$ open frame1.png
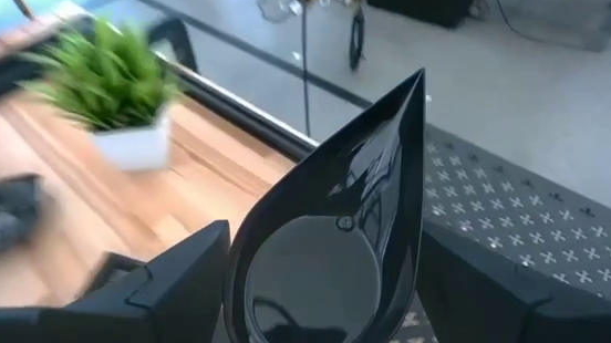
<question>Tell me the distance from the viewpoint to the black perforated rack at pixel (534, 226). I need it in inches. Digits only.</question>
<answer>7.8</answer>
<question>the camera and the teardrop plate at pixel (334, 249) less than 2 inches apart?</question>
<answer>Nope</answer>
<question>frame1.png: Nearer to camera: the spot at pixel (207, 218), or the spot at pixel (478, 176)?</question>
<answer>spot at pixel (478, 176)</answer>
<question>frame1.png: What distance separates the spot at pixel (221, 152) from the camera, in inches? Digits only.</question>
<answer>16.1</answer>
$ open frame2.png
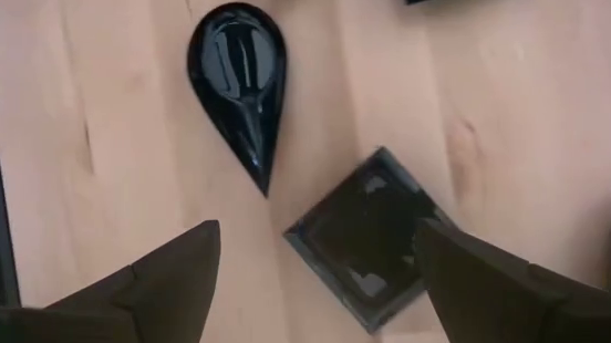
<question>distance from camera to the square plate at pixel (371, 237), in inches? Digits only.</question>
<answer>6.7</answer>
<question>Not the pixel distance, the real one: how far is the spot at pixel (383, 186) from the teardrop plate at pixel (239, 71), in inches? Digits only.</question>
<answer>3.4</answer>
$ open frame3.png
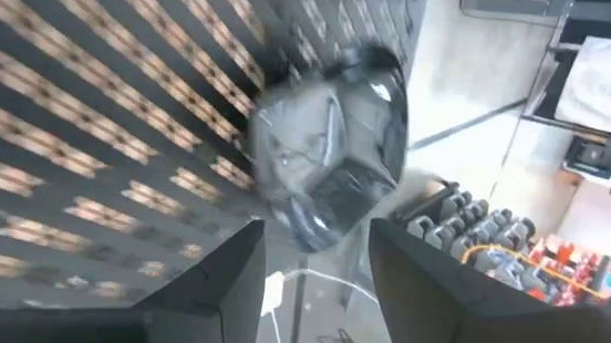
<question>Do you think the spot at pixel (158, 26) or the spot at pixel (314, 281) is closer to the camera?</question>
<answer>spot at pixel (158, 26)</answer>
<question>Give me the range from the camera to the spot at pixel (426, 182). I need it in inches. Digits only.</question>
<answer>118.4</answer>
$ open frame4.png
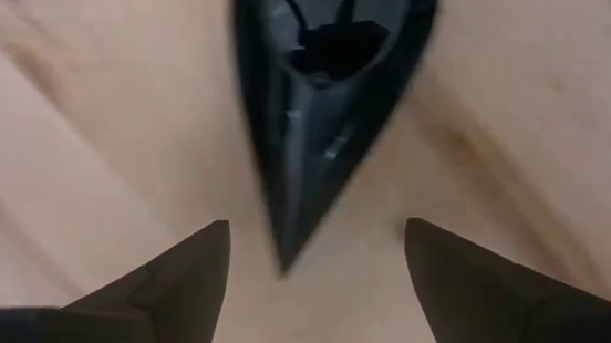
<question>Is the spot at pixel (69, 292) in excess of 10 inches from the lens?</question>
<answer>Nope</answer>
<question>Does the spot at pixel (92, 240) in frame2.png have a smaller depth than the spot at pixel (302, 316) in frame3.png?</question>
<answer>Yep</answer>
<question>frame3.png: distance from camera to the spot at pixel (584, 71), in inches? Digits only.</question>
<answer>144.2</answer>
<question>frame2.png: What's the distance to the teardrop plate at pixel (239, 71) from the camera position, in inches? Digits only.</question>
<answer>6.7</answer>
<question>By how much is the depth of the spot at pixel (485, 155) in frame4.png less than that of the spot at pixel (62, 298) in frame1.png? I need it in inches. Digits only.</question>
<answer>7.6</answer>
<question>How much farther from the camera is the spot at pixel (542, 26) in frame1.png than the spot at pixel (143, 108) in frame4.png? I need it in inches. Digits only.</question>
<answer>83.6</answer>
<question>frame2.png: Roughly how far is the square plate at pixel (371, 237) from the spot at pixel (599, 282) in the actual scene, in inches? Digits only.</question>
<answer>4.3</answer>
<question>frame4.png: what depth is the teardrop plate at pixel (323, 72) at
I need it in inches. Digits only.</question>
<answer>3.5</answer>
